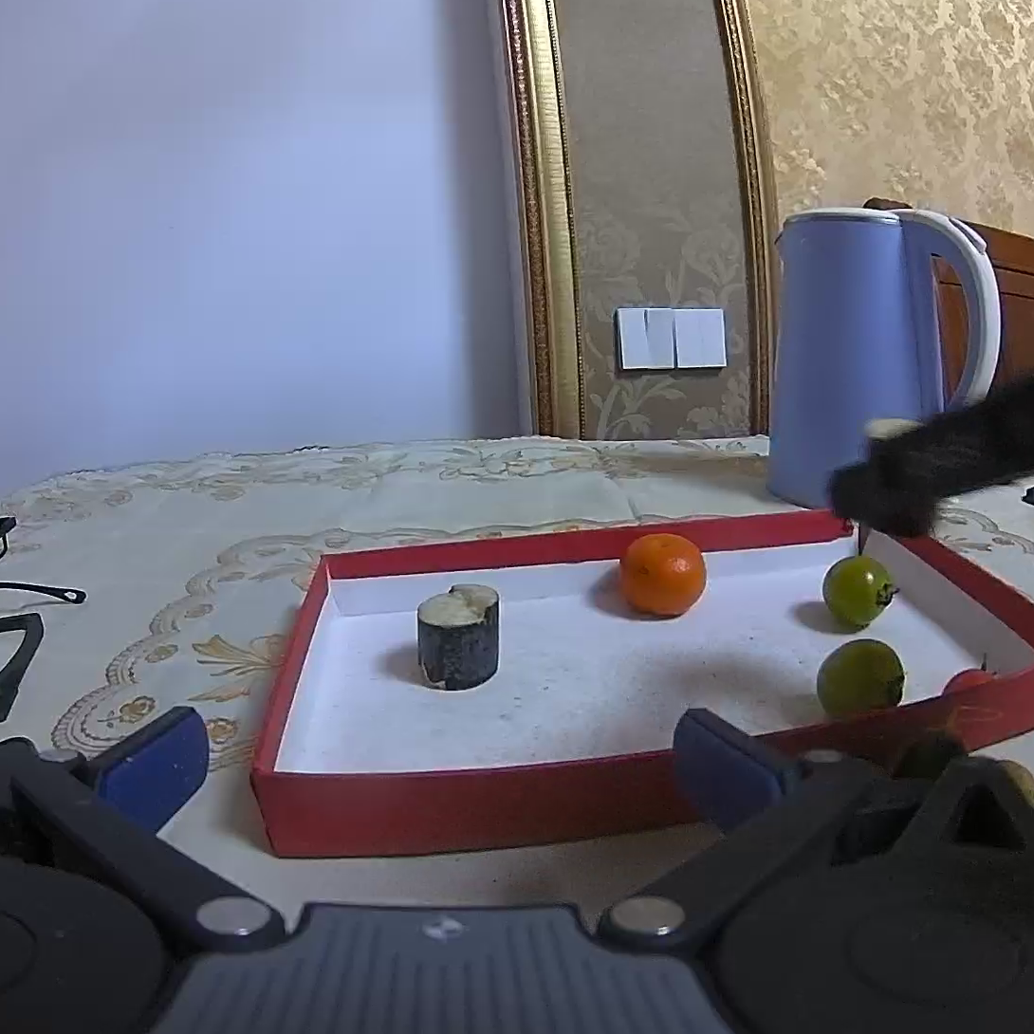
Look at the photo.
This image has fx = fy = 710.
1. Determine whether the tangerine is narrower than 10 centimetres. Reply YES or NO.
YES
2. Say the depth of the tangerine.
approx. 32.8 centimetres
